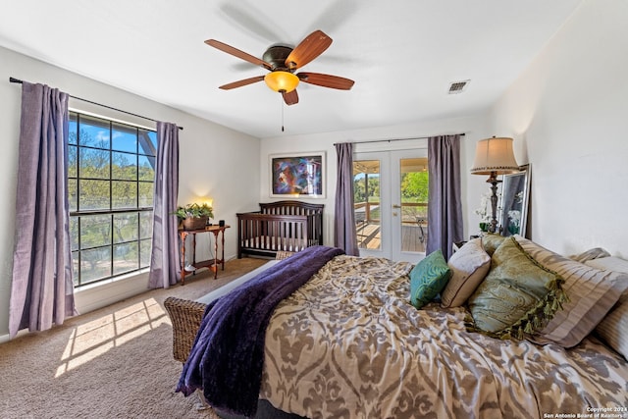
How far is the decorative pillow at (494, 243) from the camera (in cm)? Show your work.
Edges: (481, 238), (505, 238)
True span ≈ 16.2 cm
Span in the image = 505 - 481 = 24 px
Focal length ≈ 250 px
Depth = focal length · true span / span in the image = 250 · 16.2 / 24 = 168.8 cm
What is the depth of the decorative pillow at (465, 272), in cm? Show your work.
Edges: (483, 246), (440, 302)
True span ≈ 38.6 cm
Span in the image = √((483 - 440)² + (302 - 246)²) = 71 px
Depth = focal length · true span / span in the image = 250 · 38.6 / 71 = 135.9 cm
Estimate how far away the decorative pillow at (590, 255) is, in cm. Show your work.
Edges: (571, 259), (606, 250)
True span ≈ 20.0 cm
Span in the image = √((606 - 571)² + (259 - 250)²) = 36 px
Depth = focal length · true span / span in the image = 250 · 20.0 / 36 = 138.9 cm
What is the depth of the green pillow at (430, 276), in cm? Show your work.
Edges: (440, 250), (416, 309)
True span ≈ 35.6 cm
Span in the image = √((440 - 416)² + (309 - 250)²) = 64 px
Depth = focal length · true span / span in the image = 250 · 35.6 / 64 = 139.1 cm
